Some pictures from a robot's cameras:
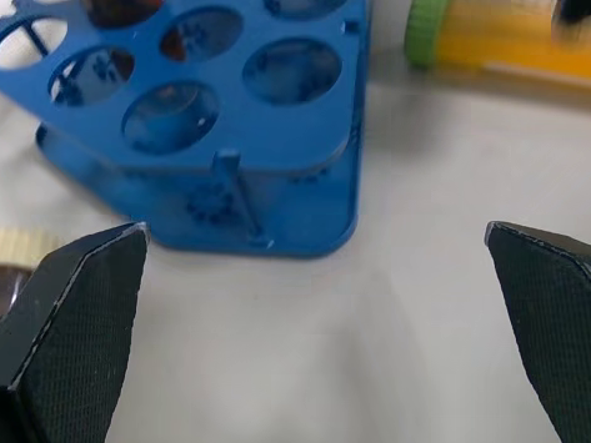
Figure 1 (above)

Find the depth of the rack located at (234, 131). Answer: 12.9 centimeters.
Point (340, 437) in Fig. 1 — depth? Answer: 13.0 centimeters.
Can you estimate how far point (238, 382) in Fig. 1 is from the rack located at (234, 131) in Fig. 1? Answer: 7.0 centimeters.
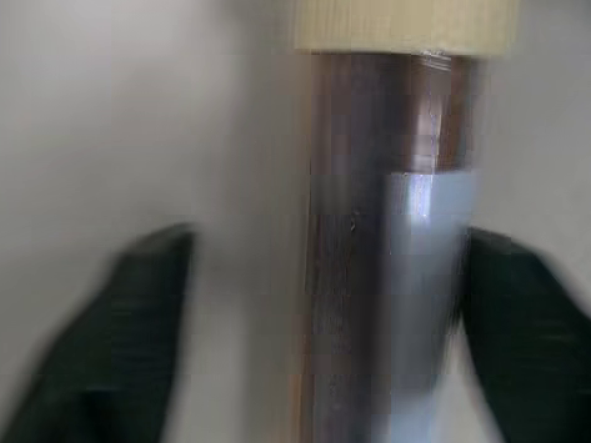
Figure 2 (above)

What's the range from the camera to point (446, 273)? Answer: 8.6 centimeters.
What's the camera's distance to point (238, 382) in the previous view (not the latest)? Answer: 14.0 centimeters.
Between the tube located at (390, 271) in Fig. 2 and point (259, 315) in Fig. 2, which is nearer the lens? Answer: The tube located at (390, 271) in Fig. 2.
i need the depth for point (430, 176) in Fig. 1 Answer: 16.8 centimeters.
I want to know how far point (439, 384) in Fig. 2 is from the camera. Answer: 9.6 centimeters.
